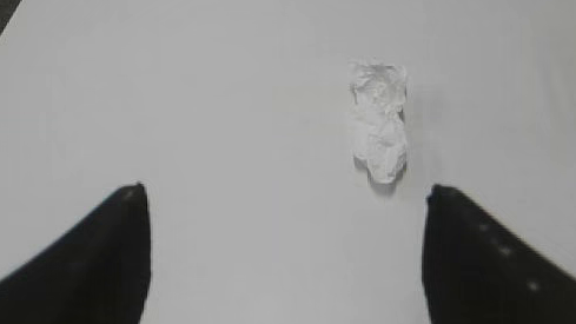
real length of the crumpled tissue located at <379, 119>:
91 millimeters
the crumpled tissue located at <379, 119> grasp width:
36 millimeters
the crumpled tissue located at <379, 119> camera distance:
412 millimeters
